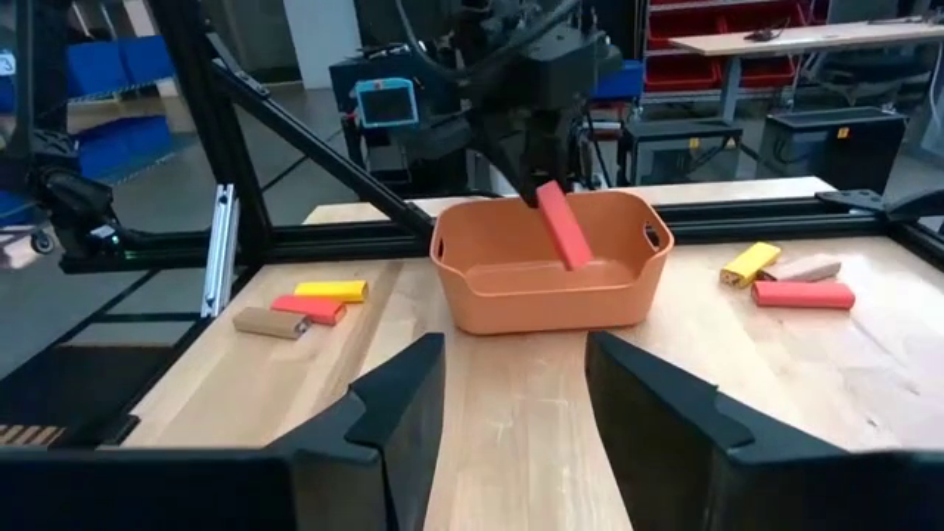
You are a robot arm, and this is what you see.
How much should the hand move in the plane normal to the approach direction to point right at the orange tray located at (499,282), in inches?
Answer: right by 0.5 in / down by 5.2 in
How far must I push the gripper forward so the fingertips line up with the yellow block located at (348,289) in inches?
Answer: 14.2 in
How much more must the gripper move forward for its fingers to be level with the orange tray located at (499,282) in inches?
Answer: 14.3 in
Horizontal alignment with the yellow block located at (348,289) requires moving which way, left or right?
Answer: left
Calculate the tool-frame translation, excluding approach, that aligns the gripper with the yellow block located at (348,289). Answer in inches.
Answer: left by 5.6 in / down by 5.4 in
